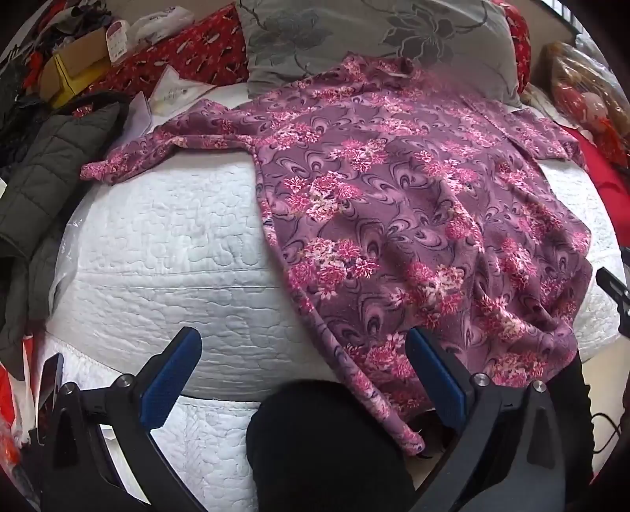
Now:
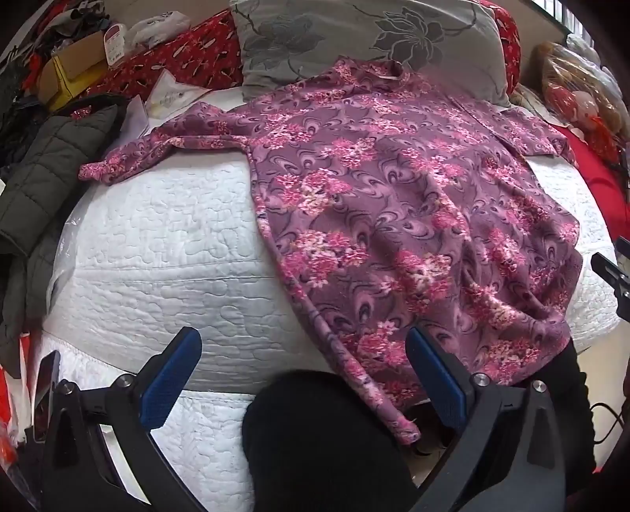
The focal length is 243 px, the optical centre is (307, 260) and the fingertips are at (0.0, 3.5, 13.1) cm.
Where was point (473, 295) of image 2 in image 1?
[483, 308]
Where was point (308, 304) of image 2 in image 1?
[315, 317]
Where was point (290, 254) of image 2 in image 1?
[298, 263]
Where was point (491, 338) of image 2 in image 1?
[499, 351]
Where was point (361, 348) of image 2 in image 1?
[369, 361]
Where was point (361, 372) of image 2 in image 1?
[369, 385]
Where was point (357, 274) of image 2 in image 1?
[367, 285]
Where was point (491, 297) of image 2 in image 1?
[502, 310]
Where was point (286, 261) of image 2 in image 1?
[293, 271]
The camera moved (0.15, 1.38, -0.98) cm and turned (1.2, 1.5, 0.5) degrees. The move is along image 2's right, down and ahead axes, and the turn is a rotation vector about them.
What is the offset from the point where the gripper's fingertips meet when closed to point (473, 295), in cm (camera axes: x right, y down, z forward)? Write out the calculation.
In image 1: (483, 308)
Lens distortion: too large to triangulate
Depth: about 18.0 cm
Right of the camera: about 14.9 cm
Down from the camera: about 3.1 cm
Offset = (right, down, depth) - fingertips = (14.9, 3.1, 18.0) - (0.0, 3.5, 13.1) = (14.9, -0.4, 4.9) cm
Is that point where the fingertips would close? no
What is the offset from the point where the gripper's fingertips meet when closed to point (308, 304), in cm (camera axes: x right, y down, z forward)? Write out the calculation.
In image 1: (315, 317)
Lens distortion: too large to triangulate
Depth: about 19.3 cm
Right of the camera = (x - centre x) * depth / focal length = (308 - 307) * 19.3 / 243 = 0.1 cm
Down from the camera = (y - centre y) * depth / focal length = (304 - 260) * 19.3 / 243 = 3.5 cm
Offset = (right, down, depth) - fingertips = (0.1, 3.5, 19.3) - (0.0, 3.5, 13.1) = (0.1, 0.0, 6.2) cm
Is that point where the fingertips would close? no
